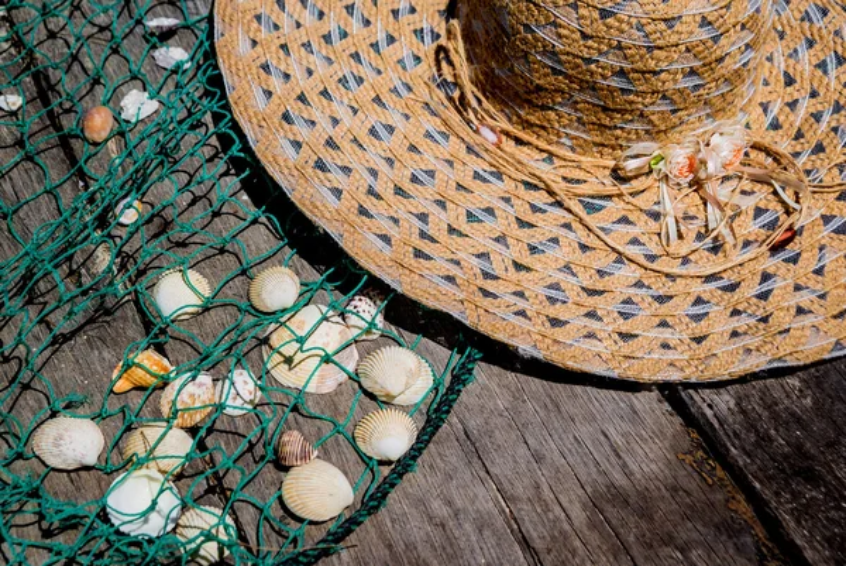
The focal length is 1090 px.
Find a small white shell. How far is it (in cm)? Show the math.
Position in the image: (395, 376)
Opposite edges: (358, 367), (432, 383)
Apparent span = √((432 - 358)² + (383 - 367)²) = 76 px
Physical span ≈ 4.6 cm
Distance = focal length · physical span / apparent span = 1090 · 4.6 / 76 = 66.0 cm
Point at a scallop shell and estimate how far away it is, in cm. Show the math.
Position in the image: (310, 352)
Opposite edges: (264, 350), (357, 352)
Apparent span = √((357 - 264)² + (352 - 350)²) = 93 px
Physical span ≈ 5.8 cm
Distance = focal length · physical span / apparent span = 1090 · 5.8 / 93 = 68.0 cm
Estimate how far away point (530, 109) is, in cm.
65.5
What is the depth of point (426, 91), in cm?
68.2
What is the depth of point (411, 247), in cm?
63.6
